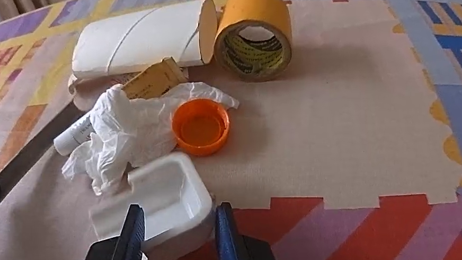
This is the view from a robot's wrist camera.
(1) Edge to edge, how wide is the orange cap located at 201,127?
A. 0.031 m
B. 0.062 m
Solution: A. 0.031 m
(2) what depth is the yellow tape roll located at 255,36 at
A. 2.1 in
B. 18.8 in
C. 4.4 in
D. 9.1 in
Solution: D. 9.1 in
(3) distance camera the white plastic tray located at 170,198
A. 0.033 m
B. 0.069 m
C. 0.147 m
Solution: C. 0.147 m
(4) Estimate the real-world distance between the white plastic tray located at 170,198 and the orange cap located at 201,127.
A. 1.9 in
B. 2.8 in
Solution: A. 1.9 in
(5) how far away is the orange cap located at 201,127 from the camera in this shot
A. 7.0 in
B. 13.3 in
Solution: A. 7.0 in
